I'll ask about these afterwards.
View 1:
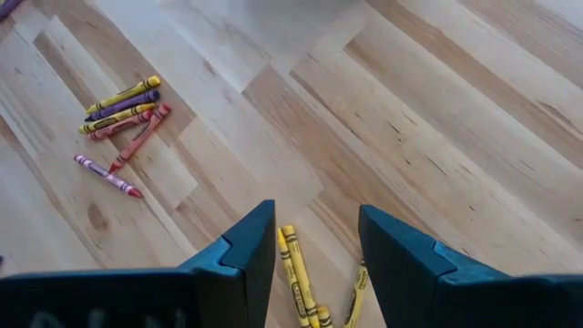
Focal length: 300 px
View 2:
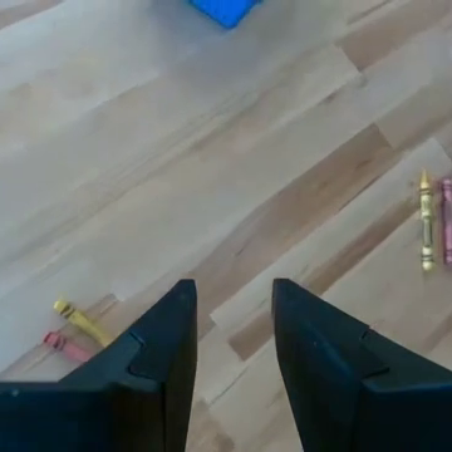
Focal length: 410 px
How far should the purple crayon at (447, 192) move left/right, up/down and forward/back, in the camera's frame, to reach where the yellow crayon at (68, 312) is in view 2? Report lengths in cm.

left: 32.2 / down: 9.1 / back: 9.9

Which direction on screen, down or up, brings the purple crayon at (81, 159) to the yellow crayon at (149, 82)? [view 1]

up

